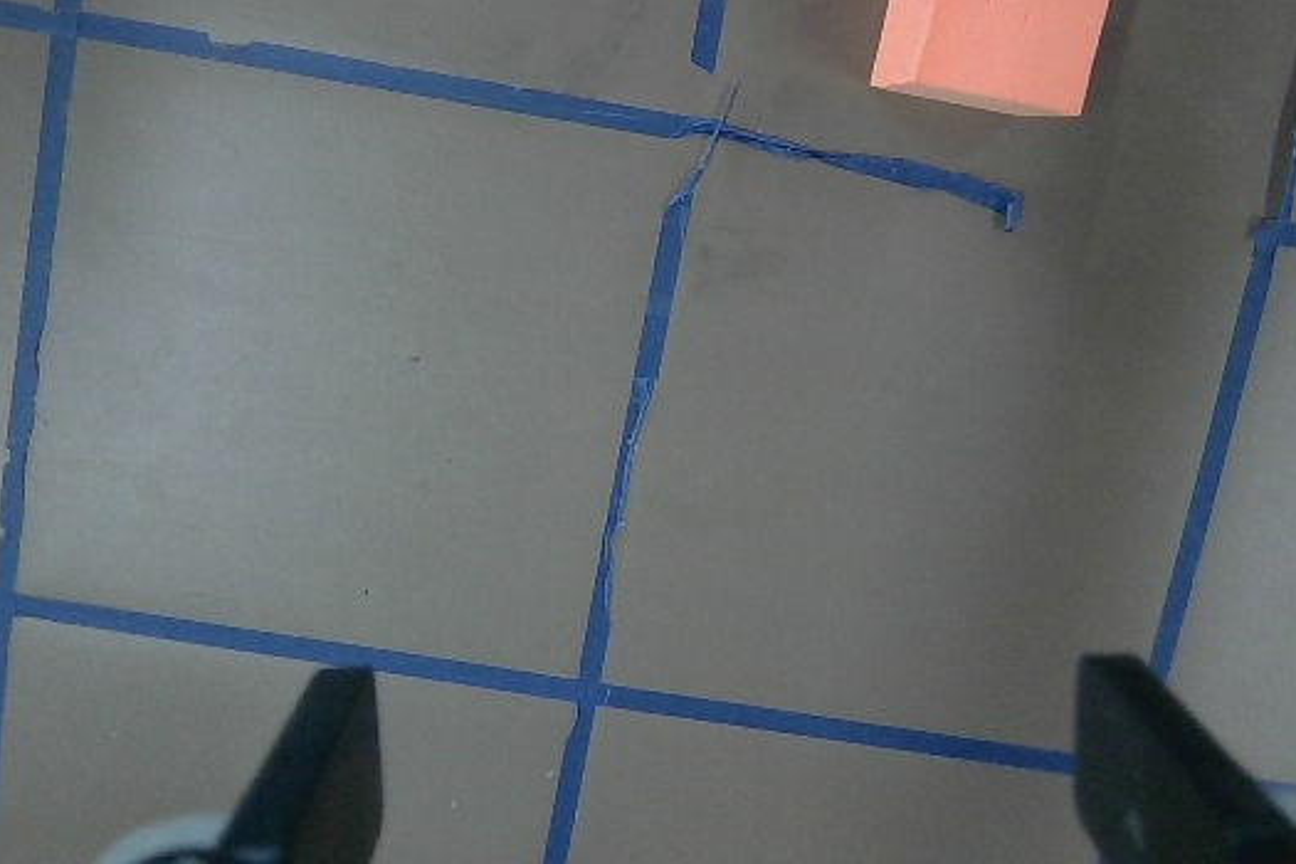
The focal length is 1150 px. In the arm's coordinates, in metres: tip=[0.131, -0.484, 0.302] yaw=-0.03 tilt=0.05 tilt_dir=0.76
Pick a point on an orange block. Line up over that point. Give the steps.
Orange block: at (996, 16)
Spot straight below the gripper: (647, 365)
Error right in the picture ~ 0.118 m
Error up in the picture ~ 0.127 m
Picture right, in the arm's axes = (cos(yaw), sin(yaw)) = (cos(-0.03), sin(-0.03)) = (1.000, -0.030)
Picture up, in the arm's axes = (-sin(yaw), cos(yaw)) = (0.030, 1.000)
Move = error right * picture right + error up * picture up = 0.118 * (1.000, -0.030) + 0.127 * (0.030, 1.000) = (0.122, 0.123) m
New position = tip + move = (0.131, -0.484) + (0.122, 0.123) = (0.253, -0.361) m
Distance to move = sqrt(0.122**2 + 0.123**2) = 0.173 m
Lined up already (within 0.02 m)? 0.173 >= 0.02, so no
